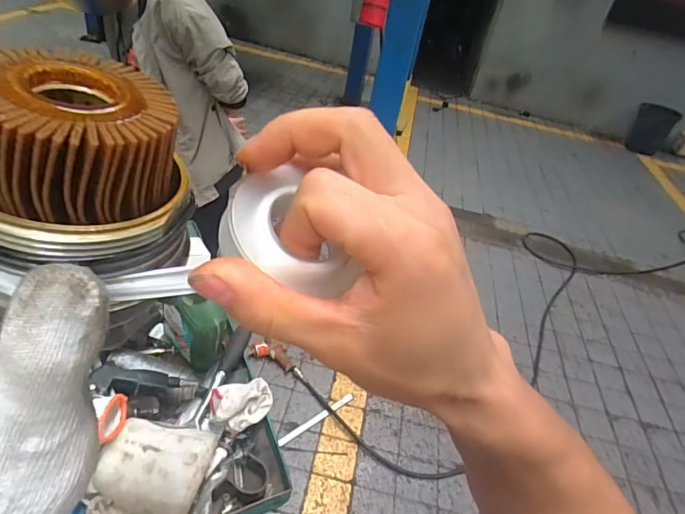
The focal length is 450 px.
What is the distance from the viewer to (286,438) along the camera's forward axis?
1.65 m

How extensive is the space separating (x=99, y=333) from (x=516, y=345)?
2.45m

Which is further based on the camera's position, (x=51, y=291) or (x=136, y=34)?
(x=136, y=34)

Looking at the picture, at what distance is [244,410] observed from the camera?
701 millimetres

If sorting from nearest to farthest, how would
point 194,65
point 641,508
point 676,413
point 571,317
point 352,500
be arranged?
point 194,65 < point 352,500 < point 641,508 < point 676,413 < point 571,317

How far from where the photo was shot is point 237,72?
1280 mm

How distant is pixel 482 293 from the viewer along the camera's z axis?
8.815ft

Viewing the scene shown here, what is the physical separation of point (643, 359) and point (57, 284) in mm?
2815

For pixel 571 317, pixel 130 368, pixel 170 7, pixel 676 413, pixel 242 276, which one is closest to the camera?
pixel 242 276

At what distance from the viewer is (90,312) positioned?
14.6 cm

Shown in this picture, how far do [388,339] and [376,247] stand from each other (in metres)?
0.04

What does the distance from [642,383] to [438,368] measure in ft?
8.34

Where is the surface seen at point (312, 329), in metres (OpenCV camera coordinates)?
(-0.012, 0.028, 0.173)

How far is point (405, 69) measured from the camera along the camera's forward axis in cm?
263.0

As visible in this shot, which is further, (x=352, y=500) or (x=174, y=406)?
(x=352, y=500)

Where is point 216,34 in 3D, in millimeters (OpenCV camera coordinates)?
(-335, -589, 1180)

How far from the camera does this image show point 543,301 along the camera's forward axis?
2554 mm

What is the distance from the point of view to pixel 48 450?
0.534 ft

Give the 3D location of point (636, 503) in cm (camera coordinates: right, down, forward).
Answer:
(115.3, 96.8, 174.7)

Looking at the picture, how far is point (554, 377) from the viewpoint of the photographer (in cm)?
215.8

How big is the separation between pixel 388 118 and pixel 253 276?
2.80 metres

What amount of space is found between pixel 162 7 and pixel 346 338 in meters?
1.23
